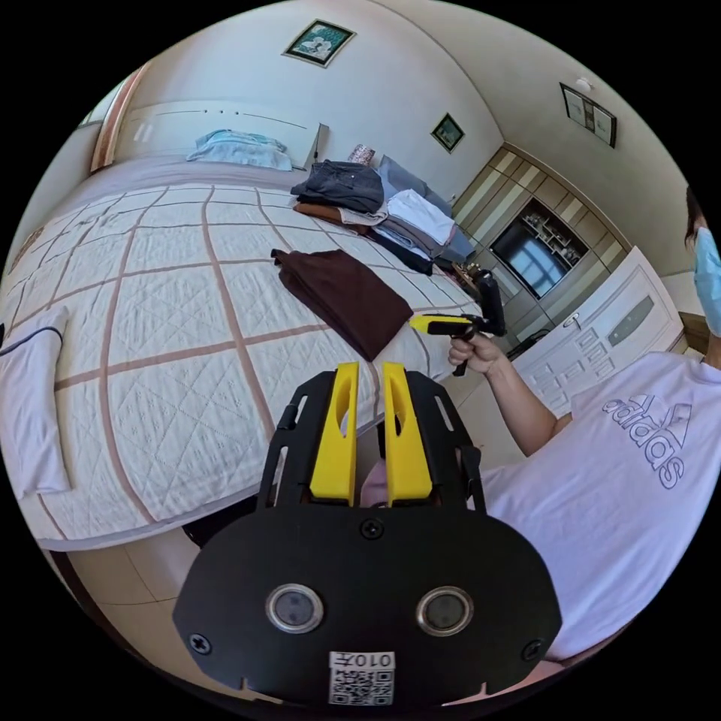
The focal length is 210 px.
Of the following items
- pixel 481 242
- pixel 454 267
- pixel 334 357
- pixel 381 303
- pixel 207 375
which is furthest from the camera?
pixel 481 242

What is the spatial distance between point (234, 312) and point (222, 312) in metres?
0.017

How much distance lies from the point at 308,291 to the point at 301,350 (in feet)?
0.388

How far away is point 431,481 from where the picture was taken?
0.064 metres

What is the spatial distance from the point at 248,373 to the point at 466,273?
8.746 ft

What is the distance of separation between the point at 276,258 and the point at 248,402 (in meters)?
0.288

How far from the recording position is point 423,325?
36.0 centimetres

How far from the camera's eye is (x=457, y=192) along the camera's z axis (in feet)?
9.019

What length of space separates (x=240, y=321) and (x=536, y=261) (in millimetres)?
4188

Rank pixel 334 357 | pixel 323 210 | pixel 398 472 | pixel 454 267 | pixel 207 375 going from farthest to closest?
pixel 454 267 > pixel 323 210 > pixel 334 357 > pixel 207 375 > pixel 398 472

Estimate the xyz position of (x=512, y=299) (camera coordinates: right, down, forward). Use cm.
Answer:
(252.8, -114.6, 289.6)

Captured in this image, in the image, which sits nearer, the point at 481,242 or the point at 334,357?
the point at 334,357

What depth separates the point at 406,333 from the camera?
17.33 inches

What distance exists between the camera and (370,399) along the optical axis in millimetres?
331

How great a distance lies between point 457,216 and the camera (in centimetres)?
307.8

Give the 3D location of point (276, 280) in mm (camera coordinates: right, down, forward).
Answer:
(-149, -152, 331)

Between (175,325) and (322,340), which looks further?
(322,340)

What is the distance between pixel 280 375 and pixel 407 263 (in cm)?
69.4

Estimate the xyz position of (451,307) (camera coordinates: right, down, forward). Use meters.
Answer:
(0.307, -0.207, 0.672)

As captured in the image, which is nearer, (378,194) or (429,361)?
(429,361)

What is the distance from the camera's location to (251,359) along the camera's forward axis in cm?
23.7

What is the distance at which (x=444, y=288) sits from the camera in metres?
0.774

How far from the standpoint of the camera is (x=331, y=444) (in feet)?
0.250
